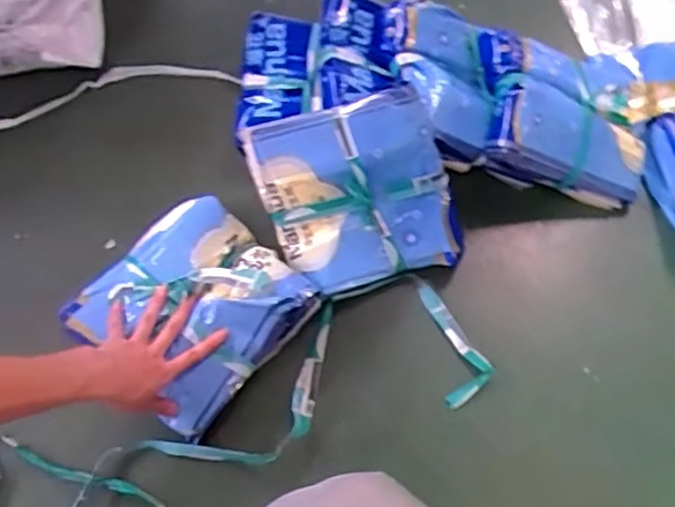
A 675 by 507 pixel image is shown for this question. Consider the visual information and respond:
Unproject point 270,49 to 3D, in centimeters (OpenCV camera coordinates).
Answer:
(-9.1, -28.1, 93.7)

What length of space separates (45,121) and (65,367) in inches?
19.52

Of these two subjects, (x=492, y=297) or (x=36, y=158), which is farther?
(x=36, y=158)

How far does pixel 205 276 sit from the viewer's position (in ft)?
2.56

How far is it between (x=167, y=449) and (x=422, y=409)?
293 millimetres

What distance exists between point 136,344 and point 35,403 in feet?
0.56

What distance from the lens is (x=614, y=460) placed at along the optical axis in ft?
2.53

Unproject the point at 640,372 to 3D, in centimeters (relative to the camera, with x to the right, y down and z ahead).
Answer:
(37.4, 14.7, 79.6)

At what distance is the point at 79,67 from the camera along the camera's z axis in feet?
3.05

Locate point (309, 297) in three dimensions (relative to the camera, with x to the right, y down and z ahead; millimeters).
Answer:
(-31, 51, 787)

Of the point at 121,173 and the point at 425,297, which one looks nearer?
the point at 425,297

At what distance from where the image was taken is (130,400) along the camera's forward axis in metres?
0.66

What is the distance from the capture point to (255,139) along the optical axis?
31.42 inches

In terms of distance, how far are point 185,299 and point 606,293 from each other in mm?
528

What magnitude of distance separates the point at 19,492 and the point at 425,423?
452 millimetres

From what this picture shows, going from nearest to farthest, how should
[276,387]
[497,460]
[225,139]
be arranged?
[497,460], [276,387], [225,139]

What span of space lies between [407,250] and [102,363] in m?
0.38

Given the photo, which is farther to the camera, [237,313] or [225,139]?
[225,139]

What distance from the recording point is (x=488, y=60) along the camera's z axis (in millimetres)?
885

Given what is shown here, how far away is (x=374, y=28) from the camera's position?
0.88 metres

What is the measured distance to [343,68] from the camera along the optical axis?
830mm

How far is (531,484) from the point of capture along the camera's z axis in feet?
2.48

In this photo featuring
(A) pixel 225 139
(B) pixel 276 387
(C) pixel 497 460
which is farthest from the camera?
(A) pixel 225 139
